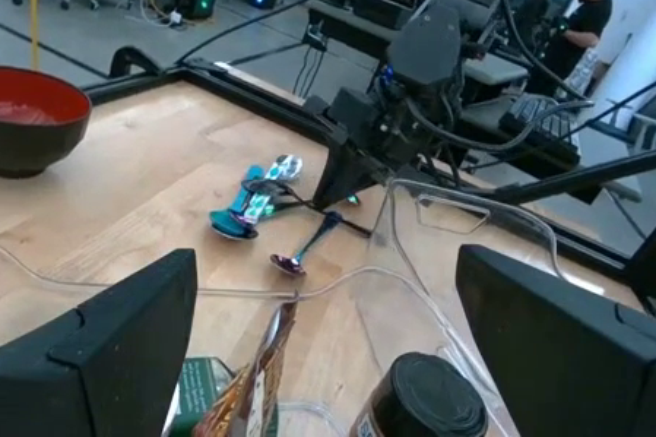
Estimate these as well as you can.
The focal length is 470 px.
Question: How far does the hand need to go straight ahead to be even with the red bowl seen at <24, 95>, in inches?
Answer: 13.0

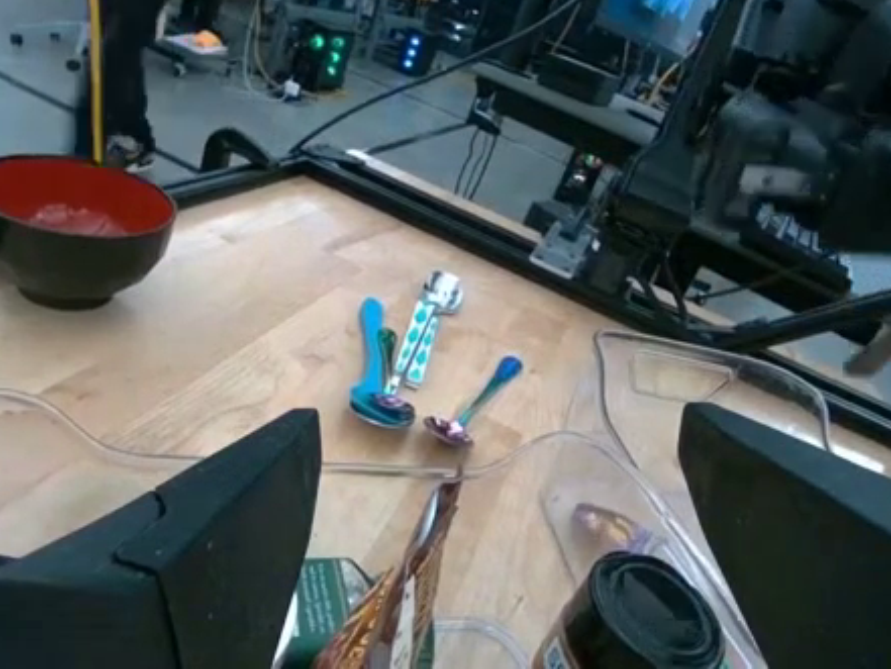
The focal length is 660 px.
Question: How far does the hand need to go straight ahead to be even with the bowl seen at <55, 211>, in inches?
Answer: 12.5

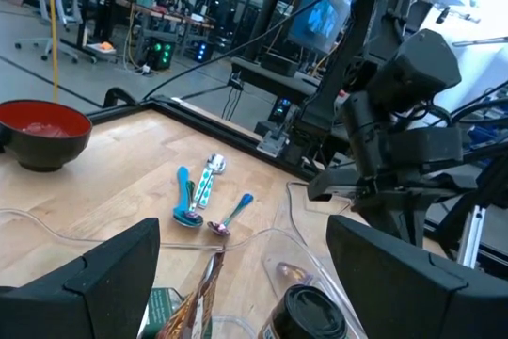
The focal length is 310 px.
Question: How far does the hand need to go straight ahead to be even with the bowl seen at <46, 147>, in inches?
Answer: 9.8

